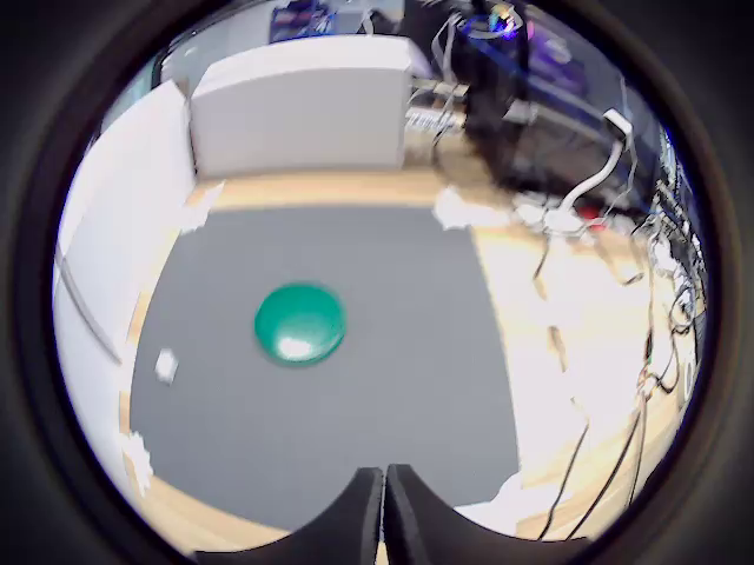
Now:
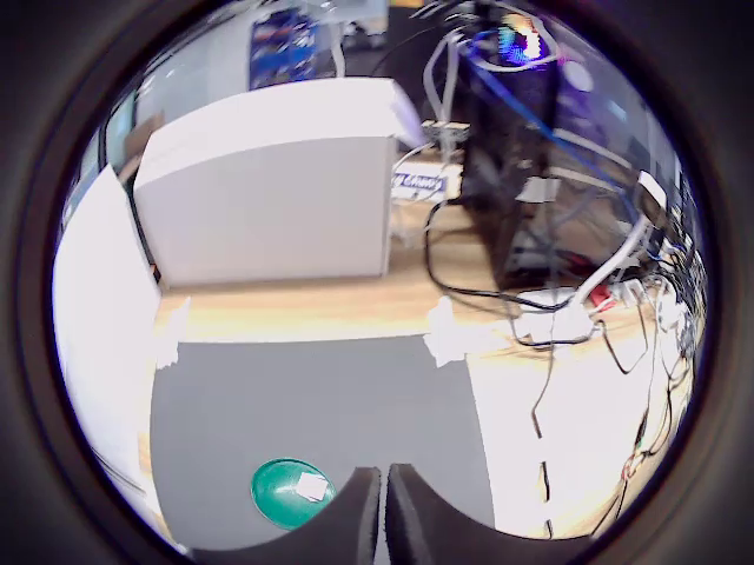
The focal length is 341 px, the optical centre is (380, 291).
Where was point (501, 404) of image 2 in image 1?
[504, 265]
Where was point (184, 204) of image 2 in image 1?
[240, 102]
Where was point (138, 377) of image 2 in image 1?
[156, 248]
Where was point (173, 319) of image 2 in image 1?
[206, 198]
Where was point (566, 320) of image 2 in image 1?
[558, 220]
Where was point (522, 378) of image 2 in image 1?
[521, 251]
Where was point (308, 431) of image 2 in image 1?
[325, 267]
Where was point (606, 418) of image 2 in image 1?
[609, 313]
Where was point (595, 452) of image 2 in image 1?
[605, 342]
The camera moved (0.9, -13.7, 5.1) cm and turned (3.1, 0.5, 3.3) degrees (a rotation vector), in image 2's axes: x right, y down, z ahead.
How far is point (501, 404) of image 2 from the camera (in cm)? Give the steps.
In image 1: (504, 265)
Lens distortion: too large to triangulate
Estimated depth ≈ 31.0 cm
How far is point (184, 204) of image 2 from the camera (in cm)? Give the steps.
In image 1: (240, 102)
Lens distortion: too large to triangulate
Estimated depth ≈ 29.6 cm
